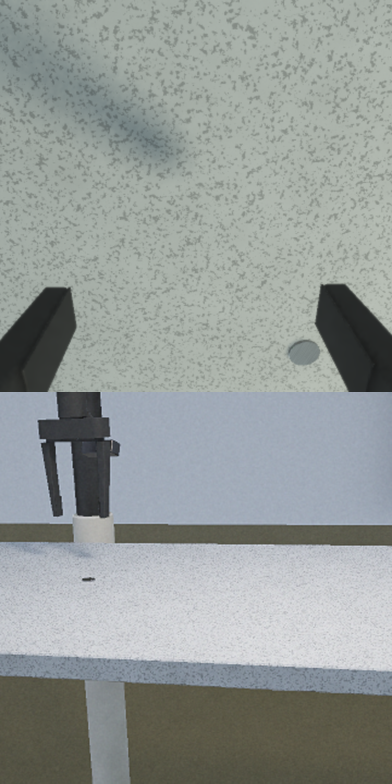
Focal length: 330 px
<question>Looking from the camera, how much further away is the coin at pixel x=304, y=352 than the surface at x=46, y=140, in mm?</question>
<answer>54 millimetres.</answer>
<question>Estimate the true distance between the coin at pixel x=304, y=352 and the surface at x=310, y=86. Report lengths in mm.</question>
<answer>173 millimetres.</answer>
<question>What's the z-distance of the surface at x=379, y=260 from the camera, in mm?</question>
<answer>202 millimetres.</answer>
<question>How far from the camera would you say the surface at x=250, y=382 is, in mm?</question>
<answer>235 millimetres.</answer>
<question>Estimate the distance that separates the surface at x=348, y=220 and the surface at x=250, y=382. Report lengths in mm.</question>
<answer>137 millimetres.</answer>
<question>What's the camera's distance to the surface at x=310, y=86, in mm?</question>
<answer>164 millimetres.</answer>
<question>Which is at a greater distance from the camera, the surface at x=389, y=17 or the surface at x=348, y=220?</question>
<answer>The surface at x=348, y=220.</answer>
